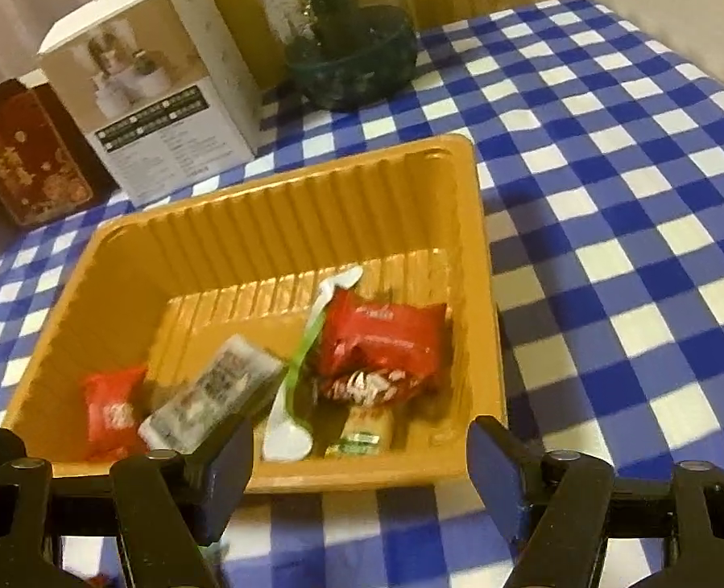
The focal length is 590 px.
range to the point at x=118, y=278 = 40cm
lens-to-point at x=707, y=494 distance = 8cm
viewer distance to the point at x=90, y=569 = 28cm
the point at x=622, y=145 distance from viewpoint = 39cm
the point at x=246, y=238 z-depth = 39cm
the point at x=344, y=254 distance to camera = 39cm
the point at x=330, y=474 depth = 22cm
